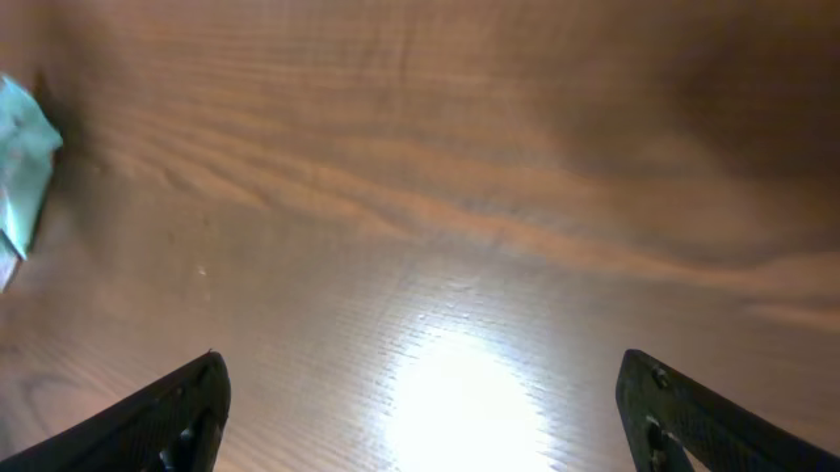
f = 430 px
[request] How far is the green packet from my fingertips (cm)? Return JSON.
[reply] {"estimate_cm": 42.2}
